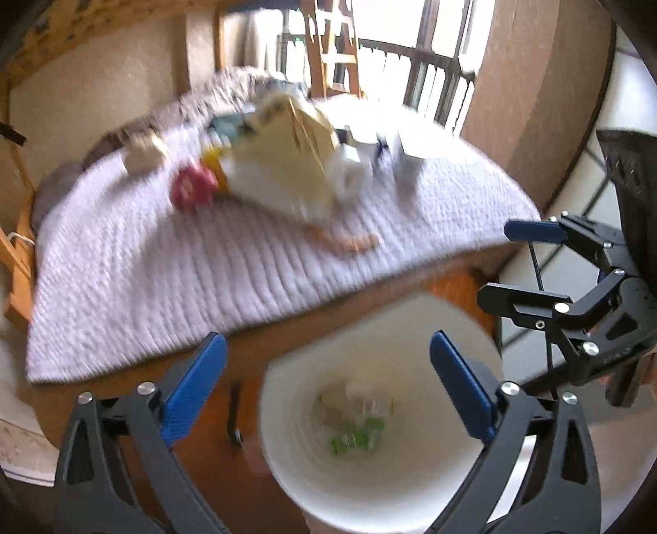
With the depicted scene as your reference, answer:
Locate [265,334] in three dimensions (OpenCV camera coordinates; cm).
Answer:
(-3.7, 4.0, 14.8)

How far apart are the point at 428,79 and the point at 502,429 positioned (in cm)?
206.7

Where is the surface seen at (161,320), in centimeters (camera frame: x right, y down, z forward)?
(-10.9, 3.5, 14.0)

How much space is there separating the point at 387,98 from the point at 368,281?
2231mm

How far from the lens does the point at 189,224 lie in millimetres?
194

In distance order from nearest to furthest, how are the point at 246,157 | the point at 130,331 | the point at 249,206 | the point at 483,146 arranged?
1. the point at 130,331
2. the point at 246,157
3. the point at 249,206
4. the point at 483,146

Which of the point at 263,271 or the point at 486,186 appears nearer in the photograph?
the point at 263,271

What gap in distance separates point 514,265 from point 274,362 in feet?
4.318

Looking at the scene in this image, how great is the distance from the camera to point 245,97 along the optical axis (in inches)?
59.71

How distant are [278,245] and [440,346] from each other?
0.440ft

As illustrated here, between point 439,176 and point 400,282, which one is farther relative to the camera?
point 439,176

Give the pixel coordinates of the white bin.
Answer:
(382,493)

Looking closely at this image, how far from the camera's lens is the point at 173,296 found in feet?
0.498

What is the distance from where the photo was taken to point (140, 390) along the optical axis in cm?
6.0

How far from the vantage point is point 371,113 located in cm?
41.6

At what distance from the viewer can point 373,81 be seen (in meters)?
1.710

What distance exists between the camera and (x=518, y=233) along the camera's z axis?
15.0cm

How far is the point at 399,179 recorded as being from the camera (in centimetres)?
25.7
